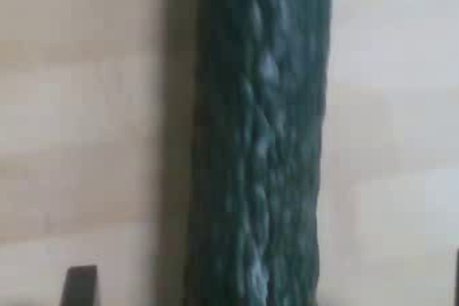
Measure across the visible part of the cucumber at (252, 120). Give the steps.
Physical size ≈ 3.3 cm
Edges: (195, 119), (321, 123)
Size in the image = √((321 − 195)² + (123 − 119)²) = 126 px
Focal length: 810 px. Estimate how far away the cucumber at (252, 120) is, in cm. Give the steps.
Distance from the camera = focal length × physical size / size in the image = 810 × 3.3 / 126 = 21.2 cm
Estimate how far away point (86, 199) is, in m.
0.23
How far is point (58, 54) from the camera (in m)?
0.24
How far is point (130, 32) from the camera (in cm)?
24.1
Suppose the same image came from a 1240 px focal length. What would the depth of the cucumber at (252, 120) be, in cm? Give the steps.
Distance from the camera = focal length × physical size / size in the image = 1240 × 3.3 / 126 = 32.5 cm
